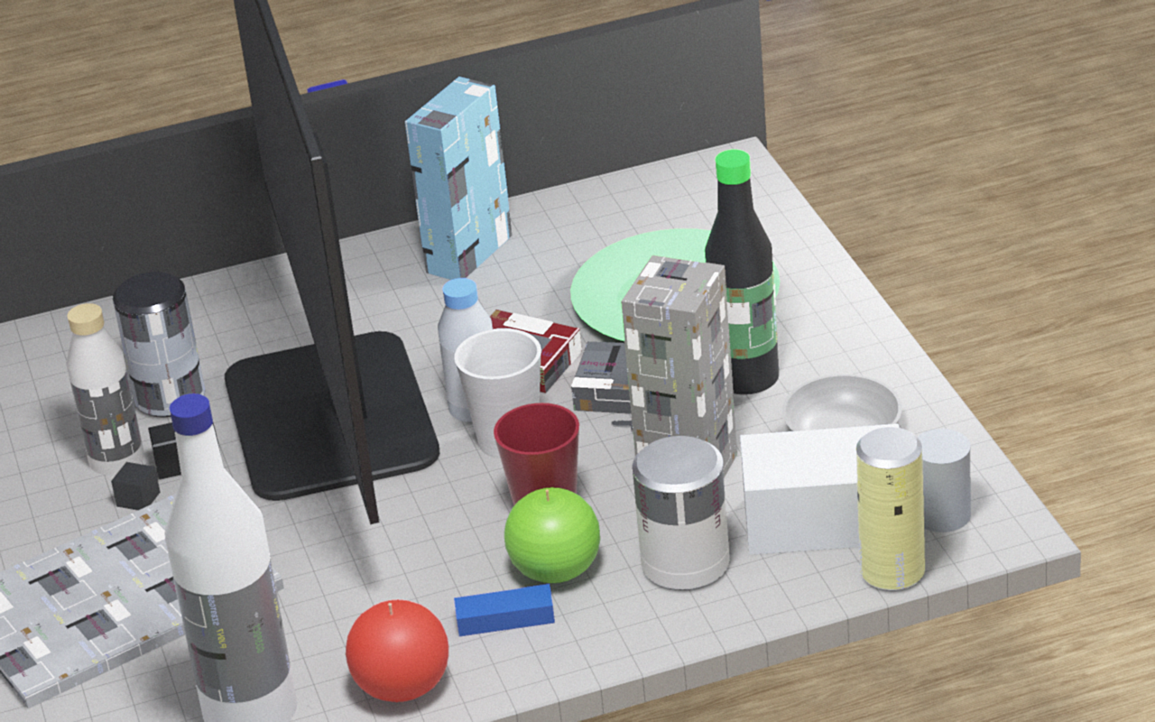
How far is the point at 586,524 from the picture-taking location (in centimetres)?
239.1

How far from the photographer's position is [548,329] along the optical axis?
268.1 cm

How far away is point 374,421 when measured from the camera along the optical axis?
261.7 cm

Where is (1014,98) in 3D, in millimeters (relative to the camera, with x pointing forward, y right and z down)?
(4210, 634, -380)

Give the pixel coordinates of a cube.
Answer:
(135, 485)

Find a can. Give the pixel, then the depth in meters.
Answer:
[681,513], 2.350 meters

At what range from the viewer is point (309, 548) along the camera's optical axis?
2491 mm

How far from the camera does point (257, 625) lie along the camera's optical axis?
2241 millimetres

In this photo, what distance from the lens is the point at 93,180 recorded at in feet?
9.087

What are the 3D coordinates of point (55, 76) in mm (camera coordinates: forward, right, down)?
(4514, -811, -443)

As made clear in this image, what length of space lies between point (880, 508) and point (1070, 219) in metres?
1.693

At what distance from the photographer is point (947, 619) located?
10.778 ft

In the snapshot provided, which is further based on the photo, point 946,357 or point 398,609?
point 946,357

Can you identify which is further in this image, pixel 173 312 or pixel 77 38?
pixel 77 38

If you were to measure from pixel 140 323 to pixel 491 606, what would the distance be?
0.458 metres

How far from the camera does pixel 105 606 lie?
243.0 cm

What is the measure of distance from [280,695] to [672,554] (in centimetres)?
34.1

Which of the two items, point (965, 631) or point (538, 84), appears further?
point (965, 631)

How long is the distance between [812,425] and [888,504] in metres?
0.254
